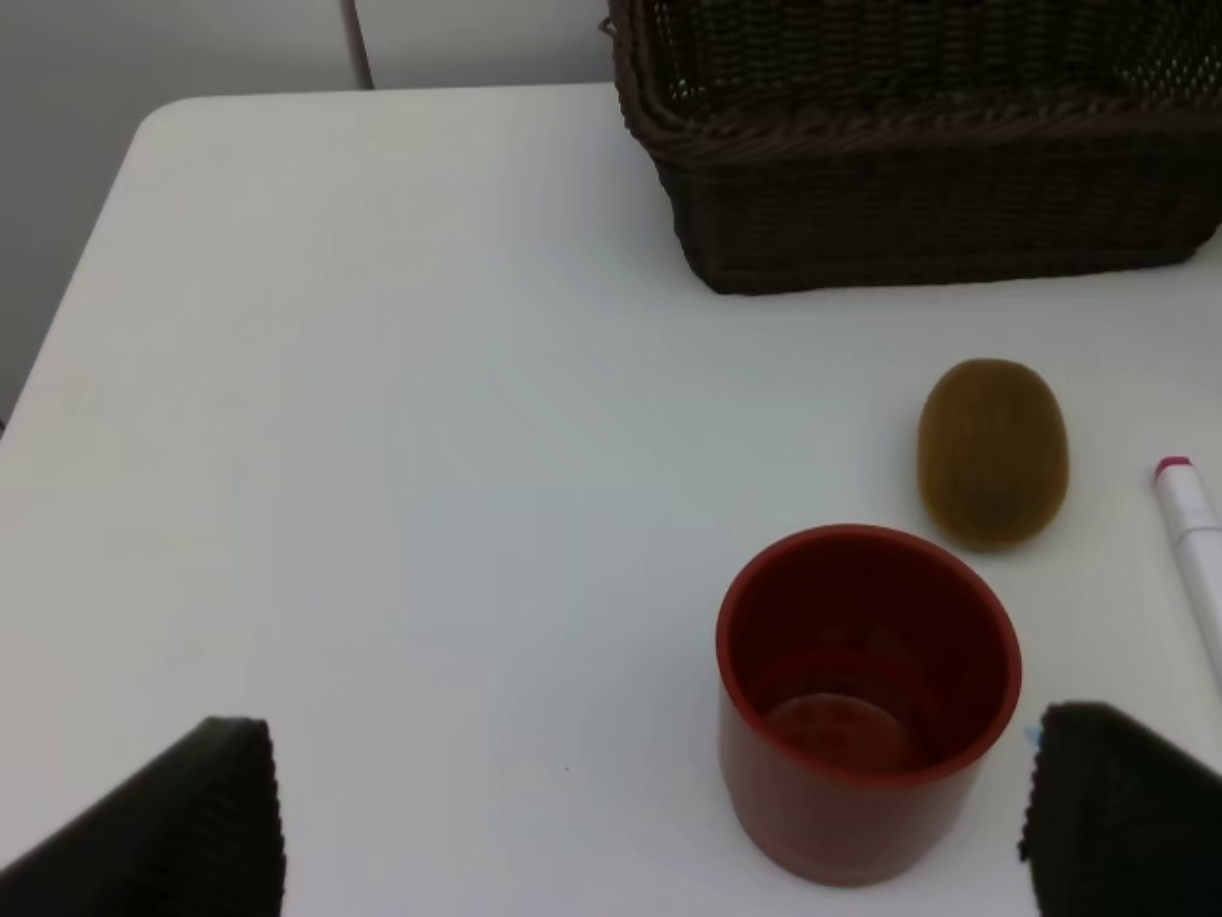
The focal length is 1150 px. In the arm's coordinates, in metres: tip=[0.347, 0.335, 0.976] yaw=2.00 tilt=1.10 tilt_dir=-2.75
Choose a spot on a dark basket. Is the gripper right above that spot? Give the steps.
Dark basket: at (833, 142)
Where the gripper would land: below the image
Offset right in the image ≈ 0.090 m
Offset up in the image ≈ 0.329 m
Image right, in the arm's axes = (cos(yaw), sin(yaw)) = (cos(2.00), sin(2.00)) = (-0.416, 0.909)
Image up, in the arm's axes = (-sin(yaw), cos(yaw)) = (-0.909, -0.416)
Move = offset right × image right + offset up × image up = 0.090 × (-0.416, 0.909) + 0.329 × (-0.909, -0.416) = (-0.337, -0.055) m
Target = tip + move = (0.347, 0.335) + (-0.337, -0.055) = (0.010, 0.280) m
Distance to move = √((-0.337)² + (-0.055)²) = 0.341 m
Lined up (within 0.02 m)? 0.341 ≥ 0.02, so no
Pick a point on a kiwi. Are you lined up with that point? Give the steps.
Kiwi: at (995, 444)
Where the gripper would land: below the image
Offset right in the image ≈ 0.153 m
Offset up in the image ≈ 0.230 m
Image right, in the arm's axes = (cos(yaw), sin(yaw)) = (cos(2.00), sin(2.00)) = (-0.416, 0.909)
Image up, in the arm's axes = (-sin(yaw), cos(yaw)) = (-0.909, -0.416)
Move = offset right × image right + offset up × image up = 0.153 × (-0.416, 0.909) + 0.230 × (-0.909, -0.416) = (-0.273, 0.043) m
Target = tip + move = (0.347, 0.335) + (-0.273, 0.043) = (0.074, 0.378) m
Distance to move = √((-0.273)² + 0.043²) = 0.276 m
Lined up (within 0.02 m)? 0.276 ≥ 0.02, so no
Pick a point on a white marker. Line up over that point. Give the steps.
White marker: at (1194, 526)
Where the gripper would land: below the image
Offset right in the image ≈ 0.225 m
Offset up in the image ≈ 0.204 m
Image right, in the arm's axes = (cos(yaw), sin(yaw)) = (cos(2.00), sin(2.00)) = (-0.416, 0.909)
Image up, in the arm's axes = (-sin(yaw), cos(yaw)) = (-0.909, -0.416)
Move = offset right × image right + offset up × image up = 0.225 × (-0.416, 0.909) + 0.204 × (-0.909, -0.416) = (-0.279, 0.120) m
Target = tip + move = (0.347, 0.335) + (-0.279, 0.120) = (0.068, 0.455) m
Distance to move = √((-0.279)² + 0.120²) = 0.304 m
Lined up to begin with (within 0.02 m)? 0.304 ≥ 0.02, so no
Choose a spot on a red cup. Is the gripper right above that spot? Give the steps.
Red cup: at (871, 663)
Where the gripper would land: below the image
Offset right in the image ≈ 0.097 m
Offset up in the image ≈ 0.142 m
Image right, in the arm's axes = (cos(yaw), sin(yaw)) = (cos(2.00), sin(2.00)) = (-0.416, 0.909)
Image up, in the arm's axes = (-sin(yaw), cos(yaw)) = (-0.909, -0.416)
Move = offset right × image right + offset up × image up = 0.097 × (-0.416, 0.909) + 0.142 × (-0.909, -0.416) = (-0.169, 0.029) m
Target = tip + move = (0.347, 0.335) + (-0.169, 0.029) = (0.178, 0.364) m
Distance to move = √((-0.169)² + 0.029²) = 0.171 m
Lined up (within 0.02 m)? 0.171 ≥ 0.02, so no
